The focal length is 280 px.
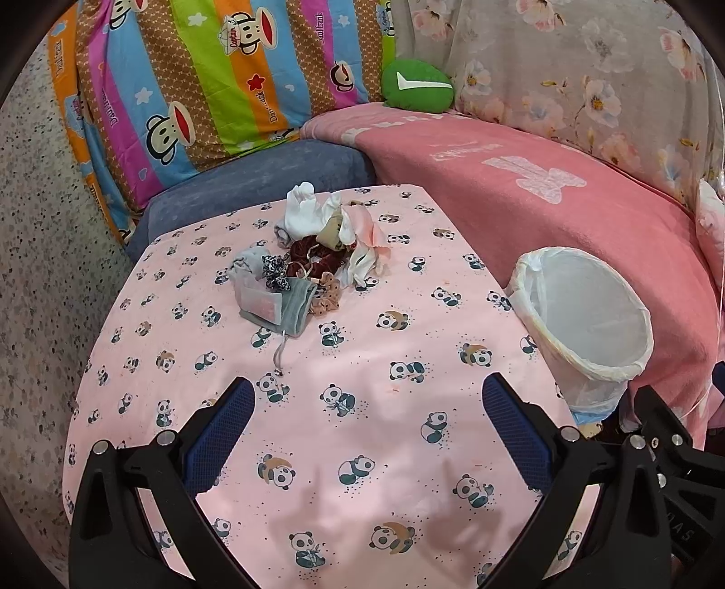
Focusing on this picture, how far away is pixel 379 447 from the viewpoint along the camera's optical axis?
0.217 metres

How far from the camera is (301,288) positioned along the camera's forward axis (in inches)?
12.40

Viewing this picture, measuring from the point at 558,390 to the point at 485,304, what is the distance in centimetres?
13.9

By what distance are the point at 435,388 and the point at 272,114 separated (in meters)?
1.082

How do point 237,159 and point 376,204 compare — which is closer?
point 376,204

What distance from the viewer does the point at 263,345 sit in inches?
11.88

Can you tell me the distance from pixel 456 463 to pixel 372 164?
0.869 metres

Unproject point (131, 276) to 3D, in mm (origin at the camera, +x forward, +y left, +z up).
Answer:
(435, 509, 44)

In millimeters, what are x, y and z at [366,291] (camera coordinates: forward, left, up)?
(352, 3, 7)

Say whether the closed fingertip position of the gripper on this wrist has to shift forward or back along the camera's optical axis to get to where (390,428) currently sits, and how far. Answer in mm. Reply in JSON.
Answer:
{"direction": "forward", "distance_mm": 99}

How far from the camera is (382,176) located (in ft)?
2.611

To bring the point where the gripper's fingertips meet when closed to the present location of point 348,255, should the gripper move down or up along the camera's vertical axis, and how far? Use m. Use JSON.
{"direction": "up", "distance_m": 0.090}

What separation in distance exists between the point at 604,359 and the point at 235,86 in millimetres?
1265

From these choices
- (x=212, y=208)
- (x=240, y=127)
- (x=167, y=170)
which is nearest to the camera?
(x=212, y=208)

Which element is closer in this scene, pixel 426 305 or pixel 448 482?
pixel 448 482

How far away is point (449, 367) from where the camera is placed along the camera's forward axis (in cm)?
26.9

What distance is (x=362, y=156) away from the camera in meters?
0.815

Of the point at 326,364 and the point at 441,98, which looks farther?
the point at 441,98

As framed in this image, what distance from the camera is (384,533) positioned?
161mm

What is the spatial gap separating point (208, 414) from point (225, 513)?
19.1cm

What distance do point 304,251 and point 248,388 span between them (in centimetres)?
28.8

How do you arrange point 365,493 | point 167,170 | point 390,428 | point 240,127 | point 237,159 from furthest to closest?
point 237,159, point 240,127, point 167,170, point 390,428, point 365,493

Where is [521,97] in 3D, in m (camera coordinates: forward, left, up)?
(0.785, -0.616, 0.808)

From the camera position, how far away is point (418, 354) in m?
0.283

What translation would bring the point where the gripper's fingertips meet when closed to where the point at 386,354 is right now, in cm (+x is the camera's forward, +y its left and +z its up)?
(15.6, -1.9, -2.5)

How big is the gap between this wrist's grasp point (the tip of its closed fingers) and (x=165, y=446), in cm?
9.5

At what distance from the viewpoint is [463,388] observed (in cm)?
25.1
